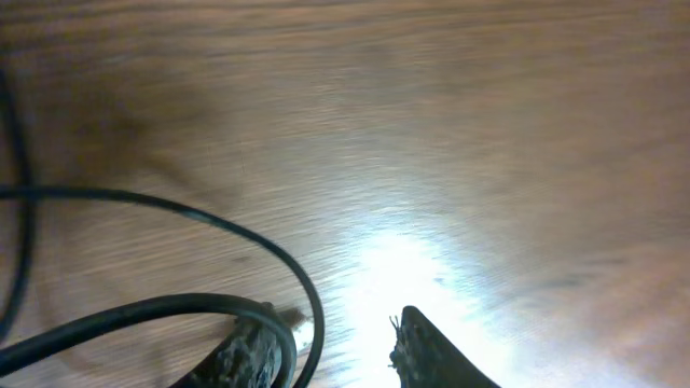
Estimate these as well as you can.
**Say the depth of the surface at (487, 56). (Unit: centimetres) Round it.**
17 cm

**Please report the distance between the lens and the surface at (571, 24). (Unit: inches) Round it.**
7 in

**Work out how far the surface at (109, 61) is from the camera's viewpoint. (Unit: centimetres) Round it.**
11 cm

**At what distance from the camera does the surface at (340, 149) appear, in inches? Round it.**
6 in

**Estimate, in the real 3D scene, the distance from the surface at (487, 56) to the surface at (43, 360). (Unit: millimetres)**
223 mm

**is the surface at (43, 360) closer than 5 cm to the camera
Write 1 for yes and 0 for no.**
0

